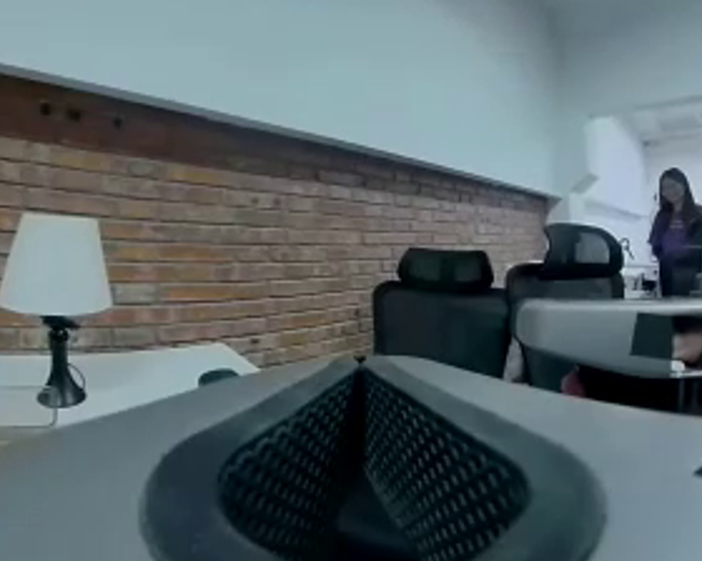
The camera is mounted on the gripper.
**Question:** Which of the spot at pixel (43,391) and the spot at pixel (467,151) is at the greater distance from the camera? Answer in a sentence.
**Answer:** My answer is the spot at pixel (467,151).

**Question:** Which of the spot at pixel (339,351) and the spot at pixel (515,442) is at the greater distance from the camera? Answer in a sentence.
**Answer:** My answer is the spot at pixel (339,351).

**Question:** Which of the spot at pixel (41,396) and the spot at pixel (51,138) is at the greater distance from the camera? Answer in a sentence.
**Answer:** My answer is the spot at pixel (51,138).

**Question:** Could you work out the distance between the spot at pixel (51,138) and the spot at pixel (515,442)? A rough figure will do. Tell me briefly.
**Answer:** Roughly 112 centimeters.

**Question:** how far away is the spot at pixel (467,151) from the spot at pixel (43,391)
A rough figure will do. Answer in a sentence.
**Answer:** I'd say 185 centimeters.

